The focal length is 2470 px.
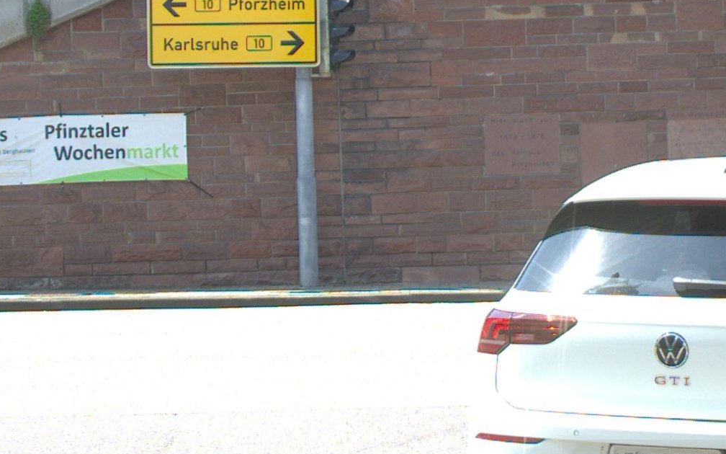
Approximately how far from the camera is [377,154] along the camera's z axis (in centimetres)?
2932

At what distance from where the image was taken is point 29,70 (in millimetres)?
29662

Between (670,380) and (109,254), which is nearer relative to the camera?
(670,380)

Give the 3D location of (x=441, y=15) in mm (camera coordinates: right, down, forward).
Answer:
(942, -2513, 29496)

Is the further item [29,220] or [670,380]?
[29,220]

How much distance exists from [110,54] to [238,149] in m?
1.87

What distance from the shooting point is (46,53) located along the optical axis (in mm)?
29549

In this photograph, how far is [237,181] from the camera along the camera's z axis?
2944cm

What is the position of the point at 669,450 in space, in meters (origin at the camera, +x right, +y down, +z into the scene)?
(0.96, 0.69, 7.75)

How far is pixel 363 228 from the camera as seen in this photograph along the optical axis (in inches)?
1160

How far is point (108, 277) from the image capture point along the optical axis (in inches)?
1164

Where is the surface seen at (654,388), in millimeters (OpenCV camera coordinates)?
(926, 508, 7837)

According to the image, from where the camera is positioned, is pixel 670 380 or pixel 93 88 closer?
pixel 670 380

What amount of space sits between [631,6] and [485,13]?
1.74 meters

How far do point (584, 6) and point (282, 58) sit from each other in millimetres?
3702

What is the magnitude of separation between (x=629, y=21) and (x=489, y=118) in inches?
80.4

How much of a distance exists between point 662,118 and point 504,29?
2.17m

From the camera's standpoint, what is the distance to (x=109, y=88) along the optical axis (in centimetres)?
2938

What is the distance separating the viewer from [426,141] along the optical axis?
96.8 feet

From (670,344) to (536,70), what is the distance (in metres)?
21.8

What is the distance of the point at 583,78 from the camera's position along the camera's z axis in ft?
96.7
